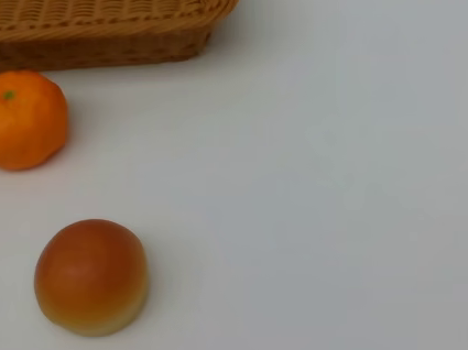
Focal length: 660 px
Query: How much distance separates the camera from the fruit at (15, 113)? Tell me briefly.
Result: Looks like 43.9 cm.
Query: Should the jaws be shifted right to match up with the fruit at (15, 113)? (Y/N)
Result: N.
